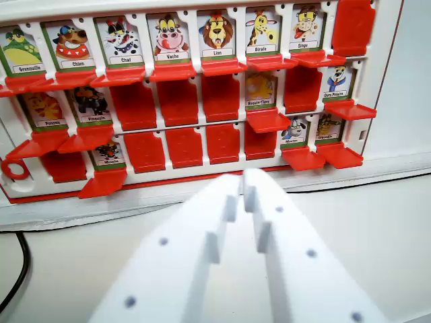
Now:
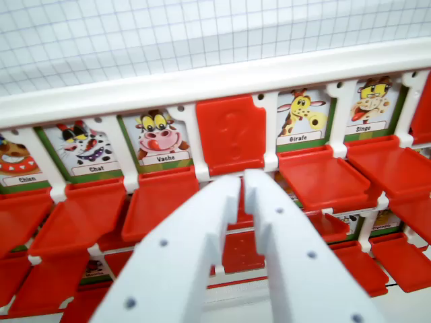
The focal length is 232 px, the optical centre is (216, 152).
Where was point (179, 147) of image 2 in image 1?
[182, 47]
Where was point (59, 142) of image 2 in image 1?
[105, 34]
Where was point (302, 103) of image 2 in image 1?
[262, 21]
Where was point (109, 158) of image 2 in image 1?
[135, 51]
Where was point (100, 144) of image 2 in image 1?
[131, 39]
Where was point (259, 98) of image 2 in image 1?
[234, 10]
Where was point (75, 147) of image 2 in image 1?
[115, 39]
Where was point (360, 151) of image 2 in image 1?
[299, 56]
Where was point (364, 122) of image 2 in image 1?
[303, 40]
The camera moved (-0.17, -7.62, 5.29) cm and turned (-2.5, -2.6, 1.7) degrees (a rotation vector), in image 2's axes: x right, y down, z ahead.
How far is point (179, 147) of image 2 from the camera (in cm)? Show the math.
Same point in image 1: (182, 47)
Lens distortion: small
Without the rotation = (182, 47) rotated by (2.5, 2.6, -1.7) degrees = (189, 36)
Disparity in y = 36 - 147 = -111 px
Pixels from centre = 36 - 152 = -116 px
Depth = (focal length · move down - pixels from centre · move ahead) / disparity = (232 · (-7.62) - (-116) · 5.29) / (-111) = (-1767.84 - (-613.64)) / (-111) = -1154.2 / (-111) = 10.4 cm
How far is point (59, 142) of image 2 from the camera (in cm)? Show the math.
Same point in image 1: (105, 34)
Lens distortion: small
Without the rotation = (105, 34) rotated by (2.5, 2.6, -1.7) degrees = (112, 27)
Disparity in y = 27 - 142 = -115 px
Pixels from centre = 27 - 152 = -125 px
Depth = (focal length · move down - pixels from centre · move ahead) / disparity = (232 · (-7.62) - (-125) · 5.29) / (-115) = (-1767.84 - (-661.25)) / (-115) = -1106.59 / (-115) = 9.6 cm
